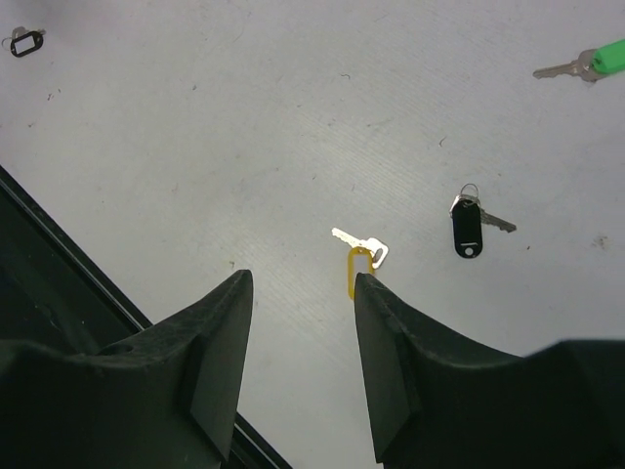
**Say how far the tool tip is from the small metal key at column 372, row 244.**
about 20.0 centimeters

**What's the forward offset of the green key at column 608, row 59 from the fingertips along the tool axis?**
about 21.3 centimeters

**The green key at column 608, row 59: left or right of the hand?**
right

